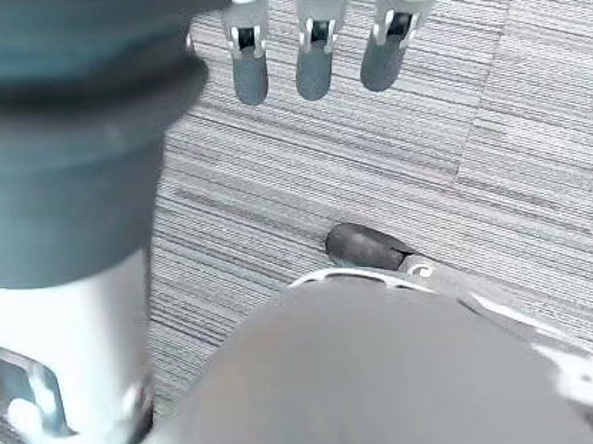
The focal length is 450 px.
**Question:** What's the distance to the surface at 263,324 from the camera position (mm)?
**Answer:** The surface at 263,324 sits 159 millimetres from the camera.

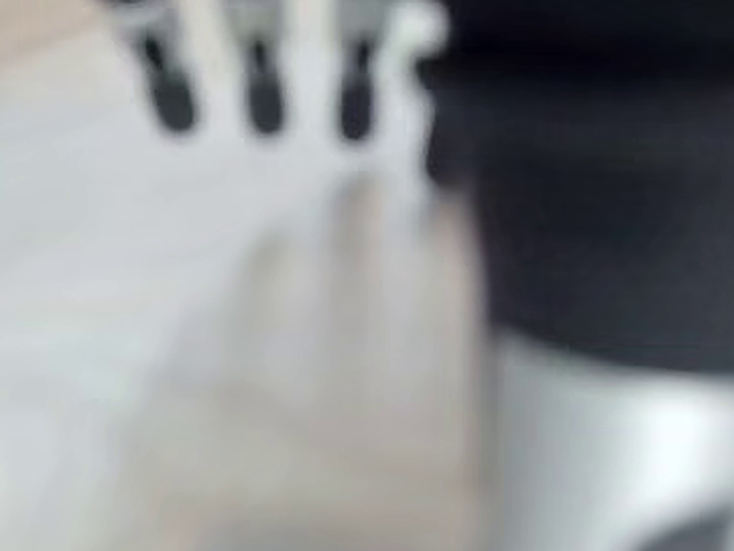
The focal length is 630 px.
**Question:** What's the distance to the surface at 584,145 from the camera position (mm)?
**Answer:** The surface at 584,145 sits 65 millimetres from the camera.

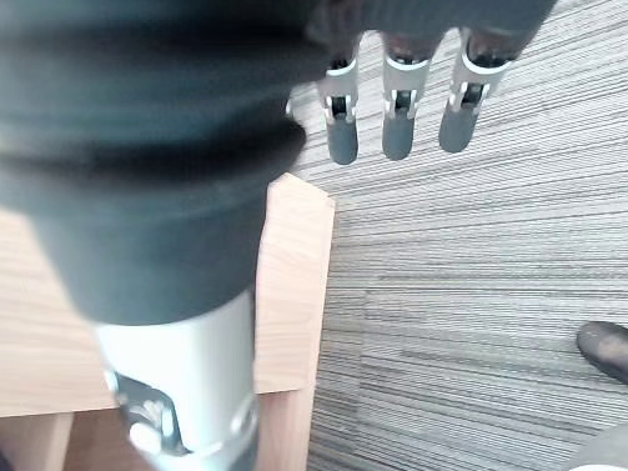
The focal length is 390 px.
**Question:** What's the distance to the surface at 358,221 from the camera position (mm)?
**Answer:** The surface at 358,221 sits 853 millimetres from the camera.

